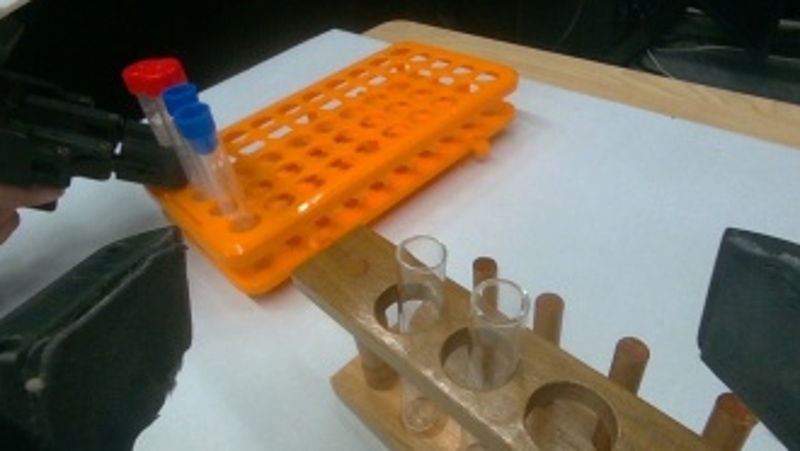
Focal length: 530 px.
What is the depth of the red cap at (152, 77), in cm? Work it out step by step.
Real size ≈ 2.9 cm
Opposite edges: (128, 85), (181, 68)
Size in pixels = √((181 − 128)² + (85 − 68)²) = 56 px
Distance from the camera = focal length × real size / size in pixels = 530 × 2.9 / 56 = 27.4 cm
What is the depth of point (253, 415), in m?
0.25
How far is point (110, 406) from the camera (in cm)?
6.6
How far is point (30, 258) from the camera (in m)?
0.36
